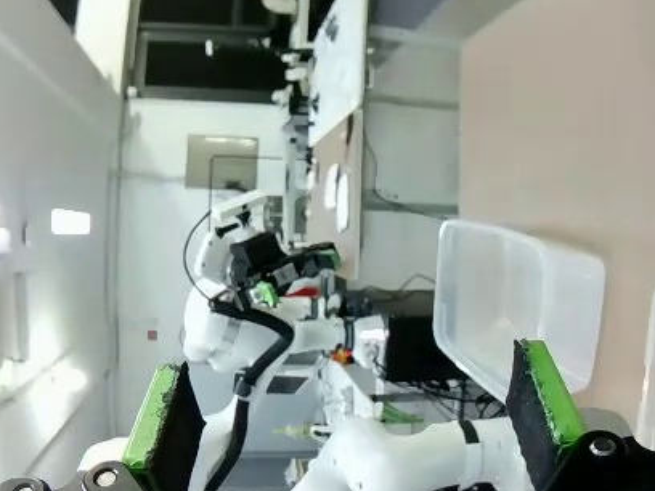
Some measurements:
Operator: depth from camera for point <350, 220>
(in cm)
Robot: 216.8 cm
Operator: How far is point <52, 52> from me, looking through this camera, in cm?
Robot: 325.3 cm
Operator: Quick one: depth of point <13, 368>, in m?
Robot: 2.851 m
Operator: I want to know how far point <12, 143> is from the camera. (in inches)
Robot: 111.7 in
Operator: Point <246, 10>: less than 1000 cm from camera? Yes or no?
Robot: Yes
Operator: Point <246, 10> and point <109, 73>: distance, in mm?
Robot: 1361 mm
